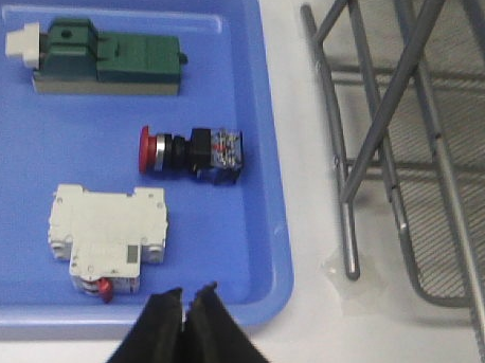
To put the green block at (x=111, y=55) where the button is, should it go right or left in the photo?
right

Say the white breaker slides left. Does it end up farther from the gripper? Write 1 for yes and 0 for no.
1

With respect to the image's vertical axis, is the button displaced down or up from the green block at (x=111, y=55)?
down

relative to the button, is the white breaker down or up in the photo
down

